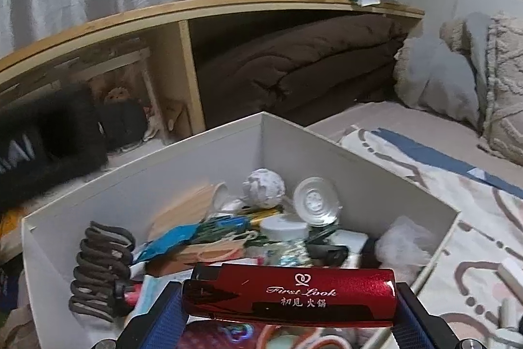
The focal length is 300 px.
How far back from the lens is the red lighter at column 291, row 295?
Looks like 10.2 cm.
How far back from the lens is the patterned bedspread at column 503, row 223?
Looks like 35.7 cm.
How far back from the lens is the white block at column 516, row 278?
Looks like 27.3 cm.
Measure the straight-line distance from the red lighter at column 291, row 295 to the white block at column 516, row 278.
Close to 32.4 cm.
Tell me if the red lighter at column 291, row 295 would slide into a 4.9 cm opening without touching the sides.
Yes.
